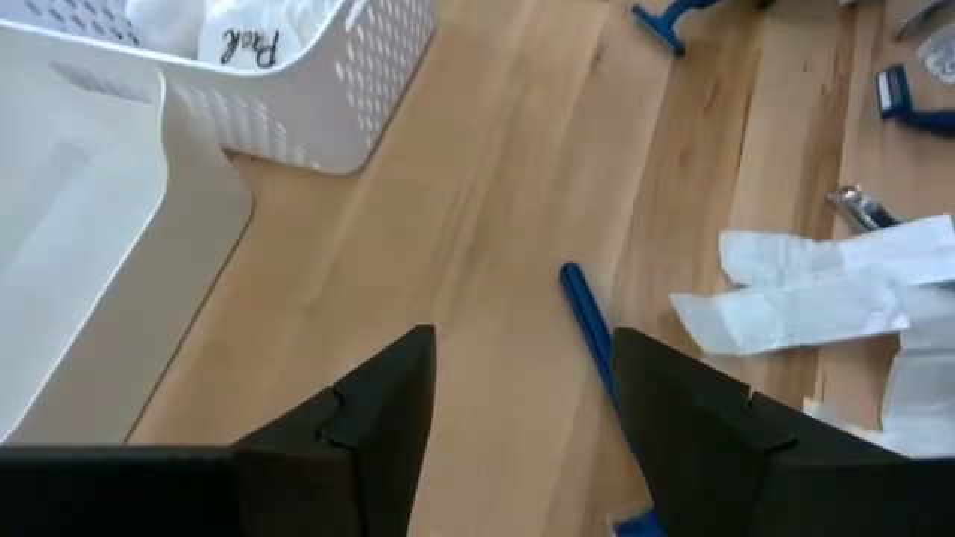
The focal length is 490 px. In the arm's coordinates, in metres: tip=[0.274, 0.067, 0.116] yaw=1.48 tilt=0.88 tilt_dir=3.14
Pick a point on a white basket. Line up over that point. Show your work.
White basket: at (300, 114)
Going straight down, the gripper lands at: (531, 443)
Error right in the picture ≈ -0.093 m
Error up in the picture ≈ 0.126 m
Picture right, in the arm's axes = (cos(yaw), sin(yaw)) = (cos(1.48), sin(1.48)) = (0.091, 0.996)
Picture up, in the arm's axes = (-sin(yaw), cos(yaw)) = (-0.996, 0.091)
Move = error right × picture right + error up × picture up = -0.093 × (0.091, 0.996) + 0.126 × (-0.996, 0.091) = (-0.134, -0.081) m
Target = tip + move = (0.274, 0.067) + (-0.134, -0.081) = (0.140, -0.014) m
Distance to move = √((-0.134)² + (-0.081)²) = 0.157 m
Already lined up (within 0.02 m)? 0.157 ≥ 0.02, so no
